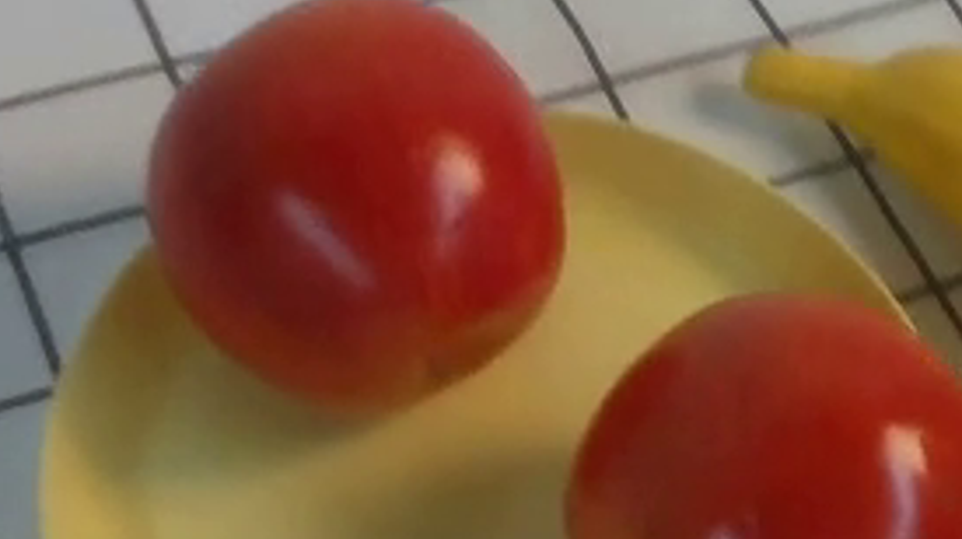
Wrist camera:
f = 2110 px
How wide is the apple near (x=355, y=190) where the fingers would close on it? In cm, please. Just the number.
8.0

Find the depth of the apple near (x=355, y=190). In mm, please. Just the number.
390

